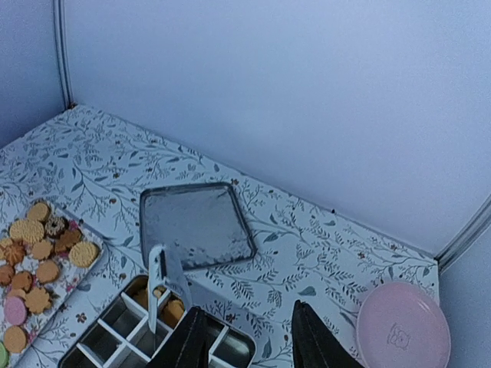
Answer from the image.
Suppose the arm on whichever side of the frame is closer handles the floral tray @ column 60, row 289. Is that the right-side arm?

no

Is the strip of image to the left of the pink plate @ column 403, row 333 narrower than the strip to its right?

no

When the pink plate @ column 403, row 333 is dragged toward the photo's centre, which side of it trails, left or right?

right

